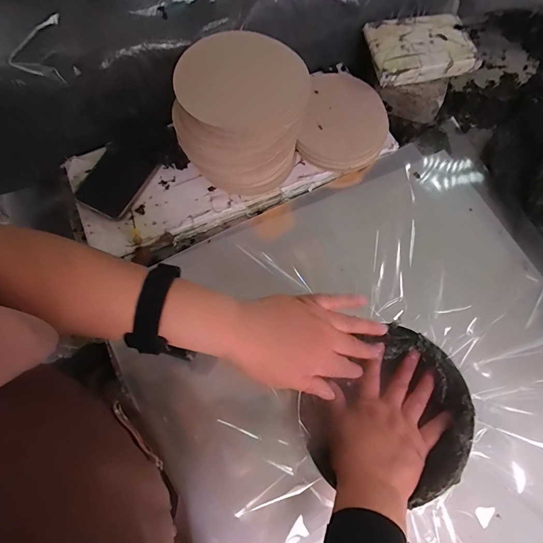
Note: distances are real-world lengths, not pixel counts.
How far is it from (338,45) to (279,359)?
0.493 meters

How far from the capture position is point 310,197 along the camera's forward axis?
1.697 feet

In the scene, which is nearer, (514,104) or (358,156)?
(358,156)

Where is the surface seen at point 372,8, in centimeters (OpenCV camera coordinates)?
(14.5, -37.7, 50.7)

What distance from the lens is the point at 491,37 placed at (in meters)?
0.618

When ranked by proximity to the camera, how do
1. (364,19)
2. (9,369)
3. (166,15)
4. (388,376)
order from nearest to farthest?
(9,369) < (388,376) < (166,15) < (364,19)

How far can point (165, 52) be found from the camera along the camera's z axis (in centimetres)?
48.5

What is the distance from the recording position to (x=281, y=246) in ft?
1.647

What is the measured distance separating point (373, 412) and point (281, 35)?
499 mm

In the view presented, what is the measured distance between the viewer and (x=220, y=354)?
1.002 ft

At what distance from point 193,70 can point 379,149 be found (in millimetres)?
269

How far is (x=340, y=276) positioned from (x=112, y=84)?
1.333 ft

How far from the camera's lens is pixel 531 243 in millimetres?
472

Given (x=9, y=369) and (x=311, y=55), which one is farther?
(x=311, y=55)

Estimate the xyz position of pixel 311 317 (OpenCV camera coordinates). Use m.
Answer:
(0.037, 0.042, 0.324)

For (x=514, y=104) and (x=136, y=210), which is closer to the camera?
(x=136, y=210)

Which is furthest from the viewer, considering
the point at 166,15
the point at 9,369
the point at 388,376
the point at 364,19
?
the point at 364,19

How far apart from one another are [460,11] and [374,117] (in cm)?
32.3

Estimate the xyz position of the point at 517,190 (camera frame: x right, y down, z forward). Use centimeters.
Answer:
(34.3, -11.3, 49.4)

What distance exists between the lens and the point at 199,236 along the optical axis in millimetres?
499

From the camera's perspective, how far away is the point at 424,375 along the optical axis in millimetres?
390

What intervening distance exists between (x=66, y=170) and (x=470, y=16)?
28.90 inches

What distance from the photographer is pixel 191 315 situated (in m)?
0.295
